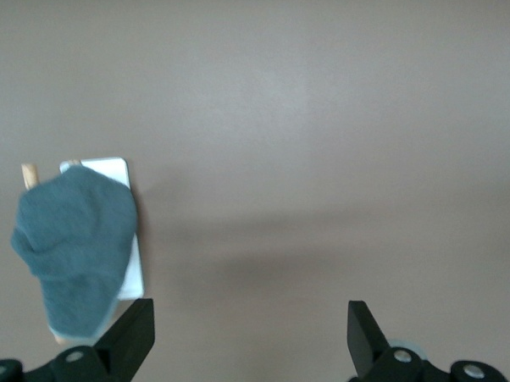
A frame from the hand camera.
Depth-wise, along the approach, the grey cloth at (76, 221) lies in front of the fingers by 272 mm.
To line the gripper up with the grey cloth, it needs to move 254 mm to the left.
